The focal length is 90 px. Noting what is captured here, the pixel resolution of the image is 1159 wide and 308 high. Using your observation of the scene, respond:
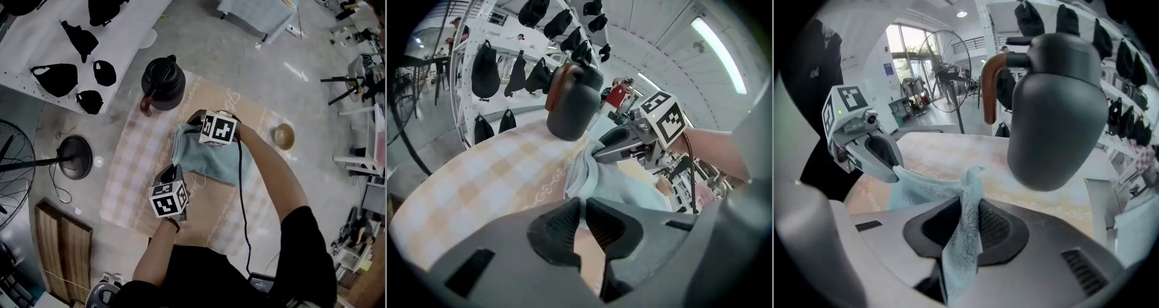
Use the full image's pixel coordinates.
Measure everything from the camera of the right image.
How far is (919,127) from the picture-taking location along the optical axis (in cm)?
206.7

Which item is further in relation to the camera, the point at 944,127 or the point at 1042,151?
the point at 944,127

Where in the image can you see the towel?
(965, 240)

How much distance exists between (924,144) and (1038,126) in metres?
0.34

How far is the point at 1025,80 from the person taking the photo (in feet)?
0.27

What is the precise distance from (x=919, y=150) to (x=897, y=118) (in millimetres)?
3182

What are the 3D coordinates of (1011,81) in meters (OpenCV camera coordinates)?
(0.214, -0.353, 0.356)

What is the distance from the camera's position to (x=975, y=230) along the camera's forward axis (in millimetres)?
88

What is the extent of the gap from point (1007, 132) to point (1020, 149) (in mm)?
547

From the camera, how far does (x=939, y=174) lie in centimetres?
20.6

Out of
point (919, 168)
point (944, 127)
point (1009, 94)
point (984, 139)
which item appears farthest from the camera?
point (944, 127)

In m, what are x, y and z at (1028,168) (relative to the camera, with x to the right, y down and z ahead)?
(0.091, 0.023, 0.121)

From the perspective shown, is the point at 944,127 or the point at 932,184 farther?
the point at 944,127

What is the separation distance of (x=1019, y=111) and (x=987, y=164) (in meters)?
0.13

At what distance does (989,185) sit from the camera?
6.54 inches

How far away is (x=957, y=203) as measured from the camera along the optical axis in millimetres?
94

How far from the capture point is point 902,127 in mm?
2389

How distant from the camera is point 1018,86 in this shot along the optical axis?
93 millimetres
